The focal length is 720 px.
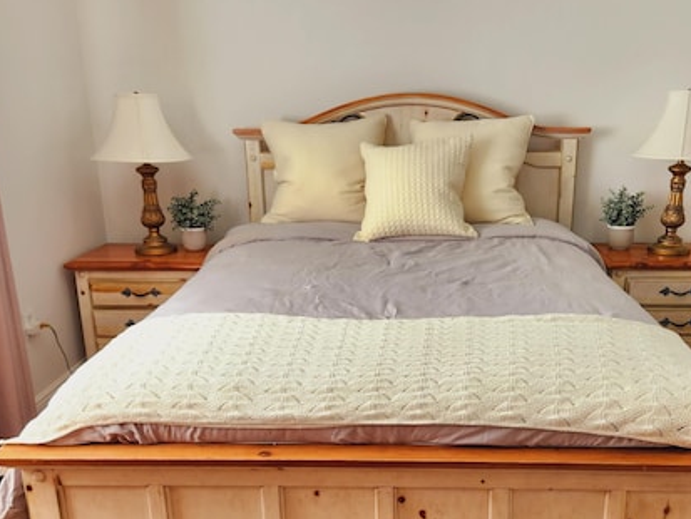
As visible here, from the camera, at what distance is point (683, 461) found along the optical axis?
130 cm

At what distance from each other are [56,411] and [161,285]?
1605 millimetres

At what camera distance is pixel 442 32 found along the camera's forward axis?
3.25 metres

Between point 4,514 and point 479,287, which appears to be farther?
point 479,287

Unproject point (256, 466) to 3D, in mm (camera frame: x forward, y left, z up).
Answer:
(1399, 171, -402)

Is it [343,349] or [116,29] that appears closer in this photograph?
[343,349]

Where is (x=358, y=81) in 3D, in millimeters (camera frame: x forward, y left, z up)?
(3322, -67, 798)

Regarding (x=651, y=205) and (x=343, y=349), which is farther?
(x=651, y=205)

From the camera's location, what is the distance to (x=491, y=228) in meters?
2.81

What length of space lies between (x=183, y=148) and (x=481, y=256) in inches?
60.4

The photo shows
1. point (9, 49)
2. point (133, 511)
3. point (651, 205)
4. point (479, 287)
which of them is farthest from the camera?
point (651, 205)

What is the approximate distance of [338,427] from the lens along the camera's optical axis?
1.40 metres

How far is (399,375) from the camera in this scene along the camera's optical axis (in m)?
1.47

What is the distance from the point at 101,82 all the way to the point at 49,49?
34 cm

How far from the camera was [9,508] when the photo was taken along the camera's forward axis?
1.52m

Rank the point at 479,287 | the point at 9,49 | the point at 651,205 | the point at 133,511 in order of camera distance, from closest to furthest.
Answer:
the point at 133,511
the point at 479,287
the point at 9,49
the point at 651,205

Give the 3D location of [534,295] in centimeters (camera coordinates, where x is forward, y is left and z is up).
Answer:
(197, -53, -10)

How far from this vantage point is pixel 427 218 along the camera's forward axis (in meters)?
2.72

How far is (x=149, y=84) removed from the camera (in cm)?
340

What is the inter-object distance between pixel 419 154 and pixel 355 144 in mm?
334

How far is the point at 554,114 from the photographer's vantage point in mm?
3265

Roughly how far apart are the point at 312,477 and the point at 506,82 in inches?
92.5

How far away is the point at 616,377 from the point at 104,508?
42.3 inches
